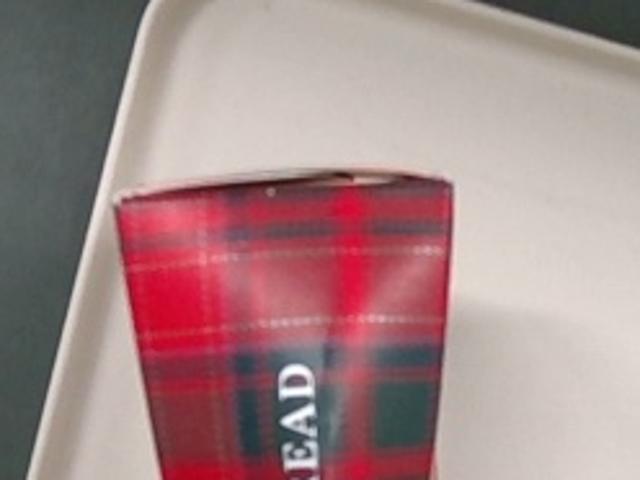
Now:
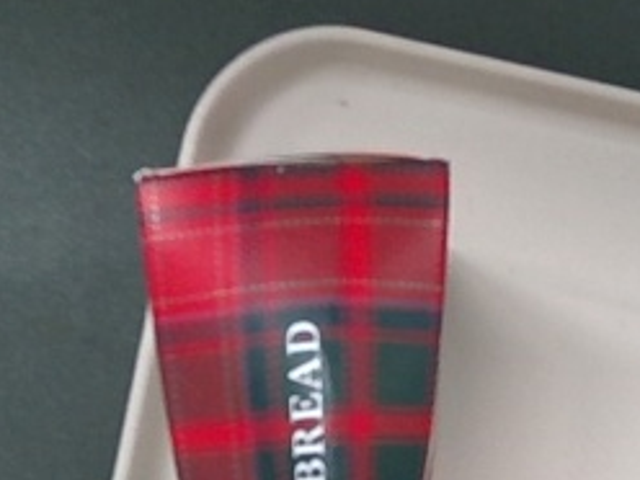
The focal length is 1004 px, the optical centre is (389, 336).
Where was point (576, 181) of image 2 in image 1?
[450, 80]
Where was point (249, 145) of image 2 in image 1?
[191, 36]
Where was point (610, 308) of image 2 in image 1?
[471, 181]
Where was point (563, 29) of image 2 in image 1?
out of view
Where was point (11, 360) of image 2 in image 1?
out of view
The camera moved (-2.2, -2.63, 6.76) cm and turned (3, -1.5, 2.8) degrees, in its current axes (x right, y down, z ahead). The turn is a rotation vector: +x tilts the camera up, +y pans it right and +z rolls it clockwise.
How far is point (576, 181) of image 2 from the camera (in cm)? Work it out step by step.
Match in image 1: (450, 80)
Lens distortion: small
Without the rotation = (450, 80) rotated by (-3, 1.5, -2.8) degrees = (464, 132)
Shift in x = 464 - 576 = -112 px
Pixels from centre = 464 - 389 = 75 px
Depth = (focal length * move right - pixels from centre * move ahead) / shift = (1004 * (-2.2) - 75 * 6.76) / (-112) = (-2208.8 - 507) / (-112) = -2715.8 / (-112) = 24.2 cm
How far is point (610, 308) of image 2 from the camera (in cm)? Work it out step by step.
Match in image 1: (471, 181)
Lens distortion: small
Without the rotation = (471, 181) rotated by (-3, 1.5, -2.8) degrees = (491, 230)
Shift in x = 491 - 610 = -119 px
Pixels from centre = 491 - 389 = 102 px
Depth = (focal length * move right - pixels from centre * move ahead) / shift = (1004 * (-2.2) - 102 * 6.76) / (-119) = (-2208.8 - 689.52) / (-119) = -2898.32 / (-119) = 24.4 cm
